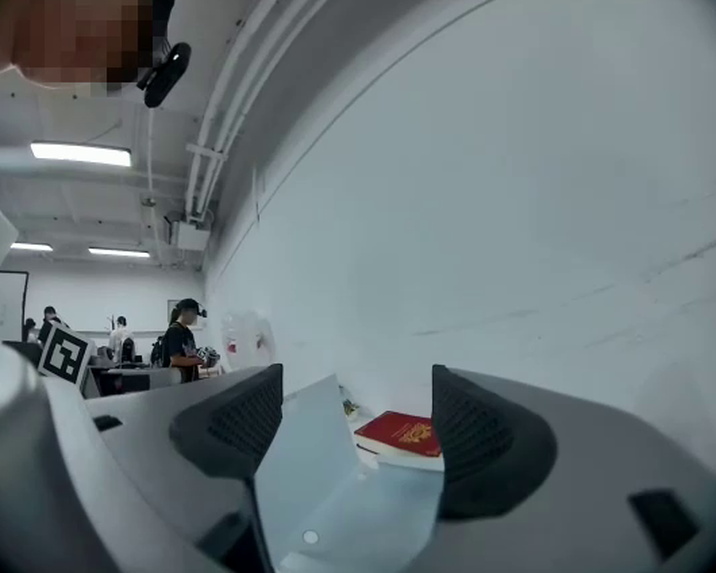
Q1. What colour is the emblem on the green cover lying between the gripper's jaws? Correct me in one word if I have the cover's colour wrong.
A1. Red

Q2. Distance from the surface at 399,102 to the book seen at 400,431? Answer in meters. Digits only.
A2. 1.141

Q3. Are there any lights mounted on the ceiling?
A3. Yes, there are bright rectangular lights on the ceiling.

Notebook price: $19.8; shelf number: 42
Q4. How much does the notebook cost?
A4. $19.8

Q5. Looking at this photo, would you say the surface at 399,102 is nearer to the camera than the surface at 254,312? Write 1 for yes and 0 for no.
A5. 1

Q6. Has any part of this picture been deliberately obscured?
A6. Yes, a patch in the top left corner is pixelated.

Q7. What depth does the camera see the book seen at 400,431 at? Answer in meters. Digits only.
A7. 0.520

